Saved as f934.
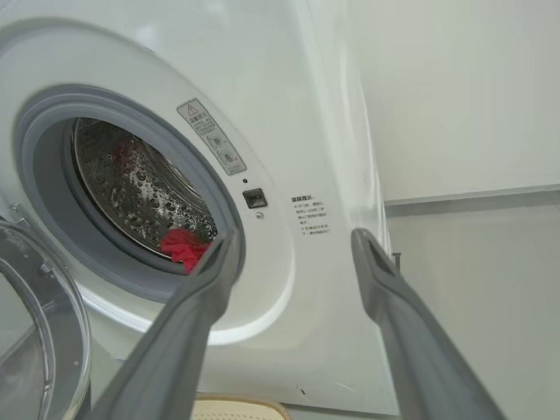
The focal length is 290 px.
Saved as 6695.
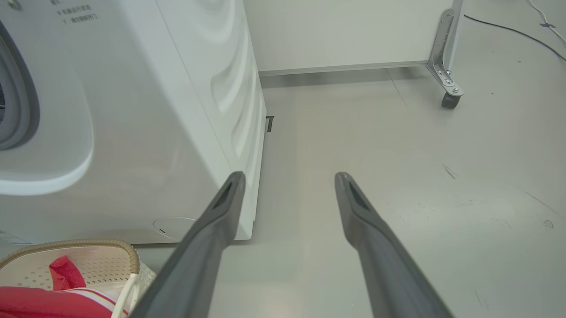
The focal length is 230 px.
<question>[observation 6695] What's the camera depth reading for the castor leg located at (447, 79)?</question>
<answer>About 67.7 cm from the camera.</answer>
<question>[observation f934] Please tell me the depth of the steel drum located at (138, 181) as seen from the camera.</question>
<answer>61.5 cm.</answer>
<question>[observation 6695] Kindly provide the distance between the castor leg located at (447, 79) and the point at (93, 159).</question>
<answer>Estimated: 86.0 cm.</answer>
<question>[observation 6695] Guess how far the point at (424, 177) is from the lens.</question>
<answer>The point at (424, 177) sits about 51.7 cm away.</answer>
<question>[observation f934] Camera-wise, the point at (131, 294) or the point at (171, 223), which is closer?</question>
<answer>That's the point at (131, 294).</answer>
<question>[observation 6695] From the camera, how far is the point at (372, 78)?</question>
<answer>Somewhere near 82.9 cm.</answer>
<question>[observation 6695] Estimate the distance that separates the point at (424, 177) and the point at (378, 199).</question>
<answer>Roughly 12.4 cm.</answer>
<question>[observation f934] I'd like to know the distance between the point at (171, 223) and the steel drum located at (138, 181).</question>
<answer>Around 12.0 cm, point to point.</answer>
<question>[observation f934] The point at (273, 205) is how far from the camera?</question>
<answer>The point at (273, 205) sits about 28.7 cm away.</answer>
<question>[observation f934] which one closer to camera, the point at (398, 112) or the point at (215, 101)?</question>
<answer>The nearer one is the point at (215, 101).</answer>
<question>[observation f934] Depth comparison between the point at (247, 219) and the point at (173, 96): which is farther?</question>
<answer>the point at (247, 219)</answer>
